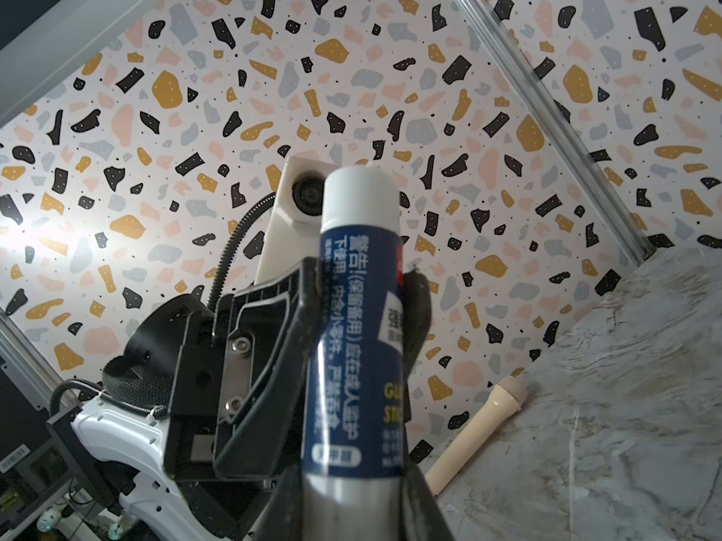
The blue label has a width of 2.2 cm.
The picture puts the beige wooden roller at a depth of 60.4 cm.
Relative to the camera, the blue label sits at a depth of 9.2 cm.
